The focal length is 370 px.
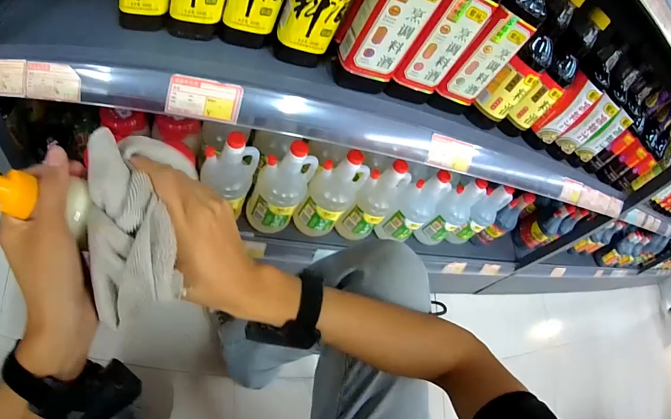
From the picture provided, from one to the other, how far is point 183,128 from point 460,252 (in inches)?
27.77

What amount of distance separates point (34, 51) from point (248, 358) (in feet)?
1.936

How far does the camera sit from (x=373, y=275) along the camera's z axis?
1.354 feet

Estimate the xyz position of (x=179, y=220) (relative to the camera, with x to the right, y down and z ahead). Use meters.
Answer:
(-0.114, 0.009, 0.251)

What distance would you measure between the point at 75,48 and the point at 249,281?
1.002ft

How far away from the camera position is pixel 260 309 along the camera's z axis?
30.1 cm

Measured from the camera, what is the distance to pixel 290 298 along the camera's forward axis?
31.4cm

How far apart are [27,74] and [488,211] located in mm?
874

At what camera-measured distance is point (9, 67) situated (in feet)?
0.812

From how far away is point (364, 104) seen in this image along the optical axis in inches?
15.97

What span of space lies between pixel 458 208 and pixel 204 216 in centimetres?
61.3

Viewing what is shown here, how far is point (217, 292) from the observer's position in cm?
28.1

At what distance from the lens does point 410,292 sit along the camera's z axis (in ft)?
1.364

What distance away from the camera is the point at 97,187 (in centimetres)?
21.3

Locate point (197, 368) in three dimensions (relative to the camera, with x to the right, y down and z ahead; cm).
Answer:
(-29.9, 36.0, 72.2)

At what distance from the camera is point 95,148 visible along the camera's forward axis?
8.63 inches

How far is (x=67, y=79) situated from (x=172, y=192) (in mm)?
194

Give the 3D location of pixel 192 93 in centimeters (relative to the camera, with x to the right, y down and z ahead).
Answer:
(-14.0, -11.5, 33.0)
